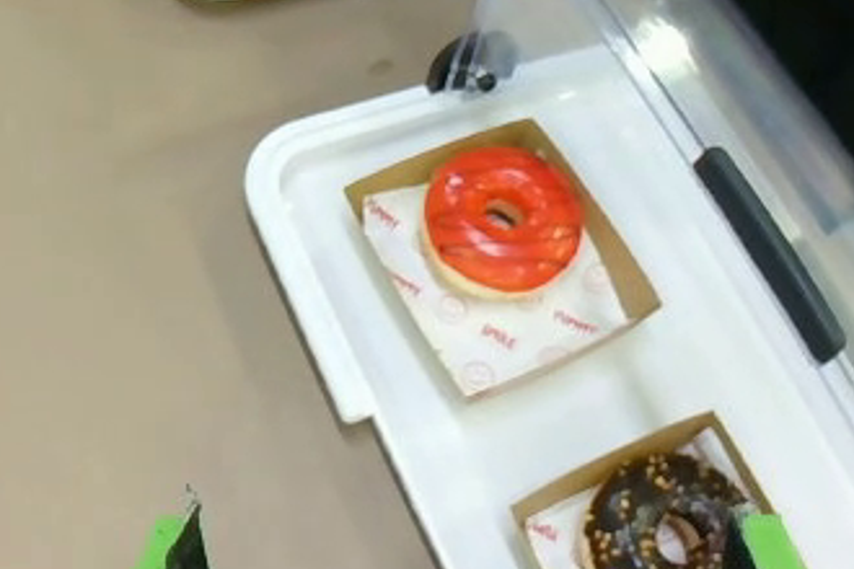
- Judging by the image, how wide do you think the red donut at (x=500, y=210) is? Report lengths in millimetres.
- 87 mm
